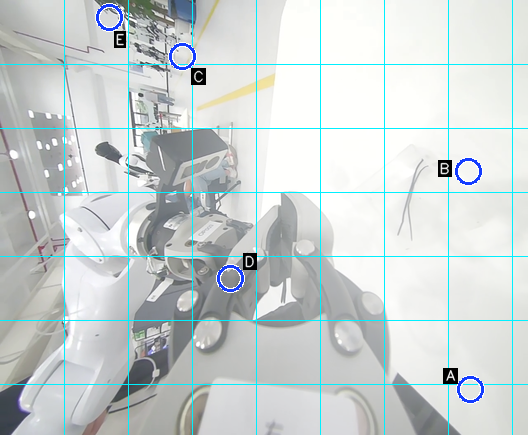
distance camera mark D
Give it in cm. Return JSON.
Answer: {"answer_cm": 7.6}
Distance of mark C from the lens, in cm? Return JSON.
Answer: {"answer_cm": 454.9}
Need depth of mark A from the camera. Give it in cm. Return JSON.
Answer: {"answer_cm": 17.9}
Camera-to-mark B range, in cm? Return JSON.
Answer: {"answer_cm": 17.5}
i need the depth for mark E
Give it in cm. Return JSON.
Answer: {"answer_cm": 408.7}
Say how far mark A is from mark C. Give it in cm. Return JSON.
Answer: {"answer_cm": 636.7}
